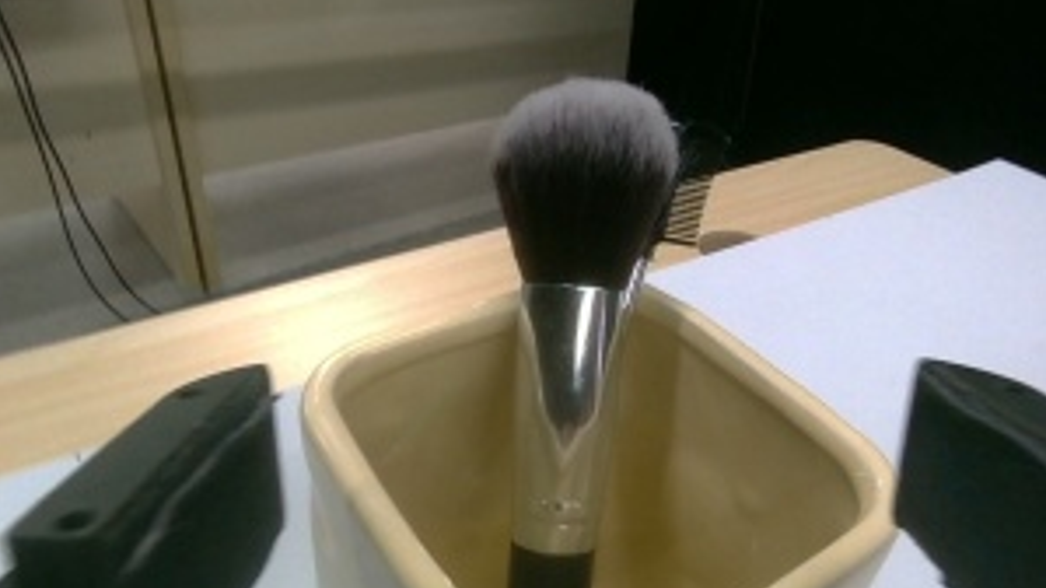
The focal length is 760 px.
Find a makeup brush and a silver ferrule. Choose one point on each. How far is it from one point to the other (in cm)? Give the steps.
Makeup brush: at (582, 141), depth ≈ 13.1 cm
Silver ferrule: at (571, 316), depth ≈ 13.9 cm
Difference in the image plane ≈ 3.0 cm
Depth difference = 13.9 - 13.1 = 0.8 cm
Straight-line distance = √(difference in the image plane² + depth difference²) = √(3.0² + 0.8²) = 3.1 cm
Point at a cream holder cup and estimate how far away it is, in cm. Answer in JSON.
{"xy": [746, 530], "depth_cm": 15.4}
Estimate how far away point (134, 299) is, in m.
1.37
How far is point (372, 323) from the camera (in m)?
0.36
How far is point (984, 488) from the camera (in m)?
0.08
